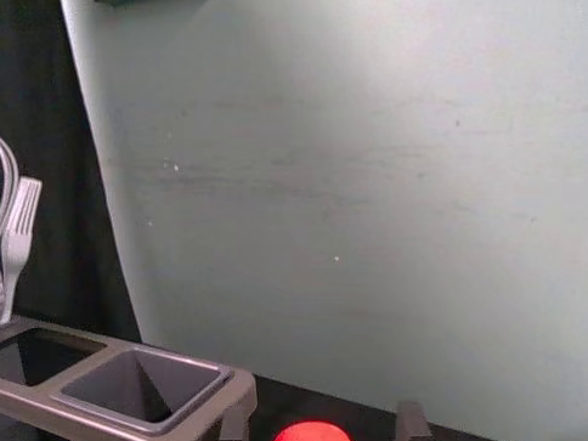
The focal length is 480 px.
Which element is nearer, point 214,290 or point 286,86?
point 286,86

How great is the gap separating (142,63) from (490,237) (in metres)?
0.654

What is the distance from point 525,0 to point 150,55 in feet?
1.958

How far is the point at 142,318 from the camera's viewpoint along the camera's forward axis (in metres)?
1.036

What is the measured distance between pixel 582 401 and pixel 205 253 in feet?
2.112

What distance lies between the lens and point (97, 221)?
88.5cm

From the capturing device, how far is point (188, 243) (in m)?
0.918

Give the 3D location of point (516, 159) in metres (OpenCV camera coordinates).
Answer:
(0.282, -0.077, 0.611)

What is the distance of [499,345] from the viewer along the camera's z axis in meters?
0.672

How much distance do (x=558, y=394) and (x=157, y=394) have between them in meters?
0.618

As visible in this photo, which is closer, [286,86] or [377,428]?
[377,428]

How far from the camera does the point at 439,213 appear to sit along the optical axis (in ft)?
2.209

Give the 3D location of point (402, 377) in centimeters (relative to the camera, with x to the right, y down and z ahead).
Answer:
(17.5, 25.3, 76.0)

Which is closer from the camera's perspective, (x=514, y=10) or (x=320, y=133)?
(x=514, y=10)

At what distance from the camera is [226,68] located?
2.578 ft

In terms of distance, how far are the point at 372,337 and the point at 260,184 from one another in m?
0.312

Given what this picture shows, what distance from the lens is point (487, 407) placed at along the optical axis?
70.3 centimetres

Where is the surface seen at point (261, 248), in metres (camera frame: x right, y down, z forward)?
(-0.056, 0.049, 0.836)

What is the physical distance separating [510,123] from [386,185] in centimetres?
18.1

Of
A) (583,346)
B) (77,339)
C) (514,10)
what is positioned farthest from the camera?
(583,346)

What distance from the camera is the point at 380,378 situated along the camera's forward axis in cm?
77.9

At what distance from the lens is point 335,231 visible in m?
0.757

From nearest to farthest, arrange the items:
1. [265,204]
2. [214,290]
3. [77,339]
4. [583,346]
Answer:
[77,339], [583,346], [265,204], [214,290]
